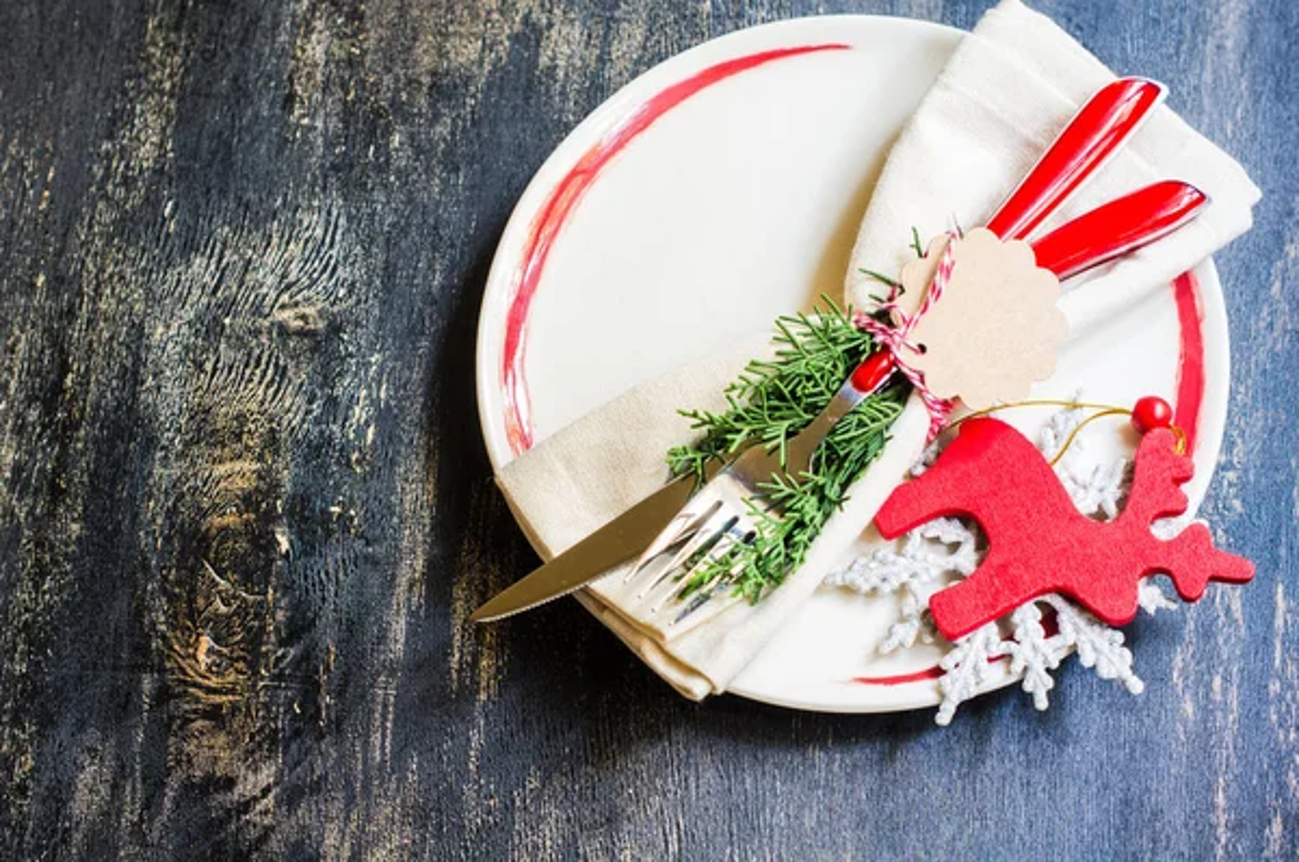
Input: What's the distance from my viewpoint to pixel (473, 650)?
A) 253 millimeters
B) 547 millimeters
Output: B
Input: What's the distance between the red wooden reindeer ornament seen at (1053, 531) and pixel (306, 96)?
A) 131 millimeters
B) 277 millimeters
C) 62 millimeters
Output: B
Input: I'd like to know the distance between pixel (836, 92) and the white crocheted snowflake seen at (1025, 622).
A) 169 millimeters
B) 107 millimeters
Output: A
